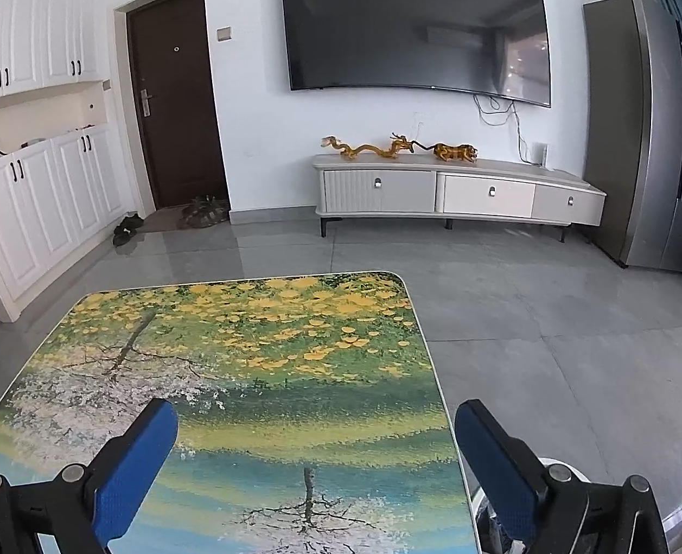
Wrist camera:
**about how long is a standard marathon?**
a marathon is about 42.2 kilometres, or 26.2 miles.

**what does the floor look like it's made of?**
grey tiles, maybe ceramic or stone

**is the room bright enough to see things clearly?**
yes, it's well lit and most things are easy to make out.

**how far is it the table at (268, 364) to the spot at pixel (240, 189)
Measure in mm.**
1866 mm

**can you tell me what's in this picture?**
it's a living room seen from a gripper's camera, with a table covered in a painted landscape up front, and a wall-mounted tv over a low cabinet, a dark door and white cupboards behind it.

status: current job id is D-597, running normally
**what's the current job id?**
the current job id is D-597.

